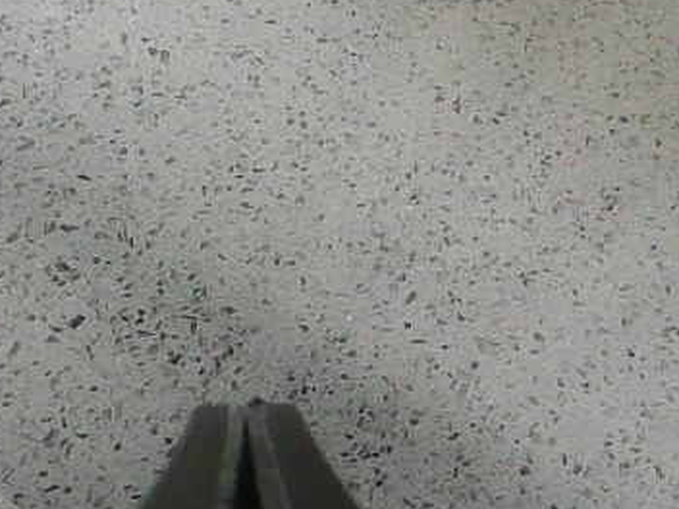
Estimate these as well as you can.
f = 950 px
In three-dimensional space, how far apart are the point at (635, 191) and the point at (101, 172)? Use millimetres.
146
In three-dimensional space, how far apart are the point at (645, 442) and the point at (141, 245)? Use millimetres.
131
In three-dimensional space, how far apart are the point at (105, 182) and the point at (247, 384)? Use millimetres.
63
Camera-to-point at (247, 384) range? Use millimetres.
221
From where this photo was taken, how far away is the point at (105, 182)? Use millimetres.
235
Give me the depth of the point at (141, 245). Use millimetres.
230
What's the depth of the point at (635, 191) in this frame? Use millimetres.
273
